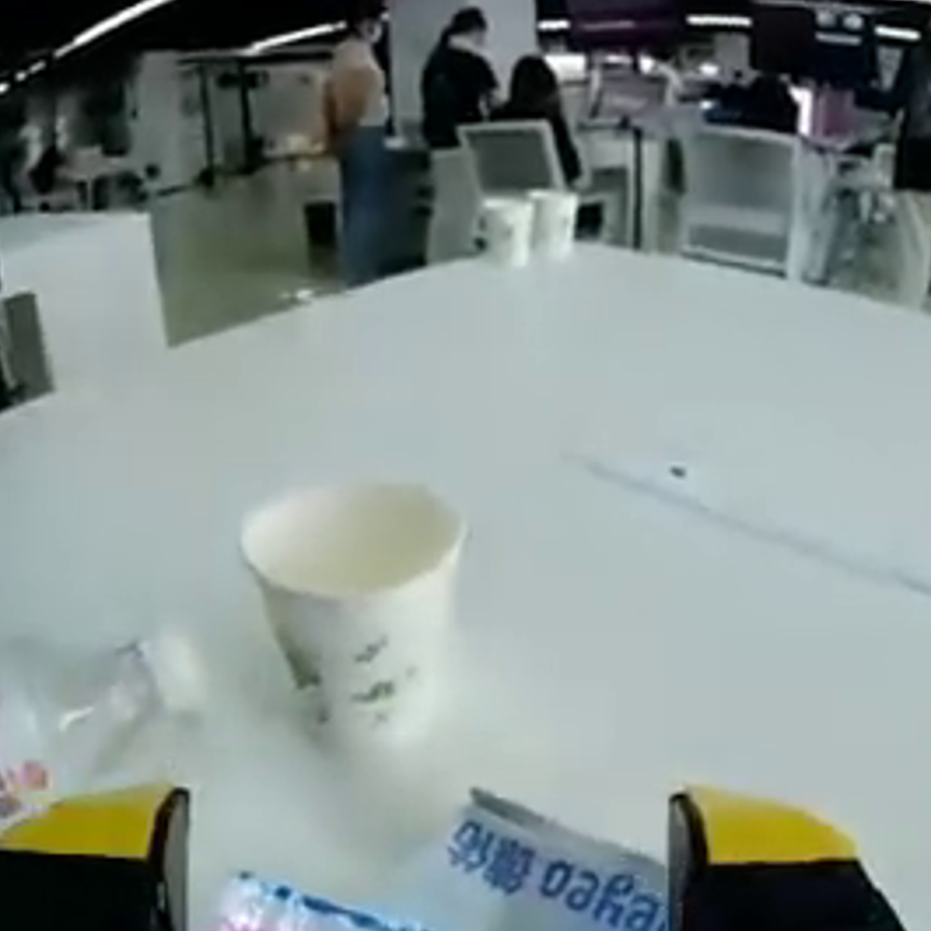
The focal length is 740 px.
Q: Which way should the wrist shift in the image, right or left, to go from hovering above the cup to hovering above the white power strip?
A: Right
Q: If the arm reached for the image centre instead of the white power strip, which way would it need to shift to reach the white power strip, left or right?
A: Right
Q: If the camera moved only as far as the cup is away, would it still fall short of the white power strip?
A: Yes
